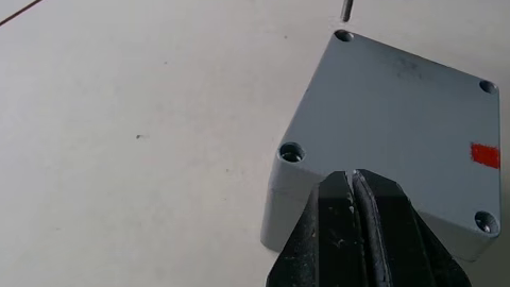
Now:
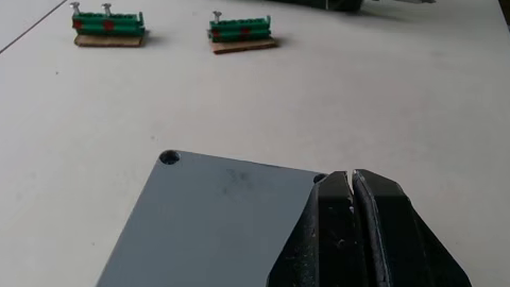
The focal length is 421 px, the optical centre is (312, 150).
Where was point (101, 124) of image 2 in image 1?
[237, 16]
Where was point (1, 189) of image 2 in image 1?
[150, 54]
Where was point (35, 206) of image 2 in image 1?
[181, 74]
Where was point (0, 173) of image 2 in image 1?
[148, 40]
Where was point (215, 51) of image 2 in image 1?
out of view
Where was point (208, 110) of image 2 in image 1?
[337, 23]
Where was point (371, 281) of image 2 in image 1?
on the gripper
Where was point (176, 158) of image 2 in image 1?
[348, 40]
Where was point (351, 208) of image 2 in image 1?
on the gripper
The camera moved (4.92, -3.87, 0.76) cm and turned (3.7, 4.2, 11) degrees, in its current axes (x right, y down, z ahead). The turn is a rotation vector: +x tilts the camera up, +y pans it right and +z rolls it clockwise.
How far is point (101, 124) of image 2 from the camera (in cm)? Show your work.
Same point in image 1: (237, 16)
Lens distortion: small
Without the rotation = (237, 16) rotated by (-3.7, -4.2, -11) degrees = (185, 63)
Shift in x = 185 - 101 = 84 px
Pixels from centre = 185 - 312 = -127 px
Depth = (focal length · move right - pixels from centre · move ahead) / shift = (421 · 4.92 - (-127) · 0.76) / 84 = (2071.32 - (-96.52)) / 84 = 2167.84 / 84 = 25.8 cm
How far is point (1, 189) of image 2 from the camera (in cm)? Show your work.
Same point in image 1: (150, 54)
Lens distortion: too large to triangulate
Depth ≈ 21.3 cm
